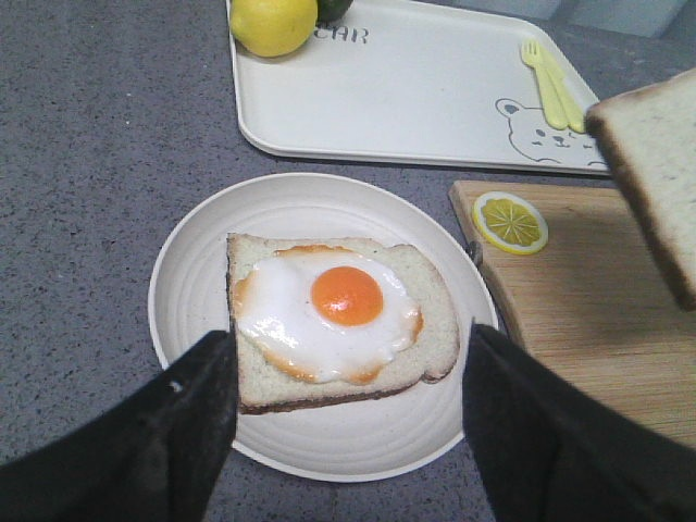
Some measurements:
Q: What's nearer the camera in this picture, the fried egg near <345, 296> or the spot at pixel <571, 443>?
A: The spot at pixel <571, 443>.
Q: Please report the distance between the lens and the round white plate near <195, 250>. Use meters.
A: 0.318 m.
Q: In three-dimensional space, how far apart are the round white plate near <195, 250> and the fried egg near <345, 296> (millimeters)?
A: 95 mm.
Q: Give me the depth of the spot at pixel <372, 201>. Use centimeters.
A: 36.8 cm.
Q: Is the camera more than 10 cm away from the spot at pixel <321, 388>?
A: Yes.
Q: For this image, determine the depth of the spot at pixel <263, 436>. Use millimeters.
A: 263 mm.
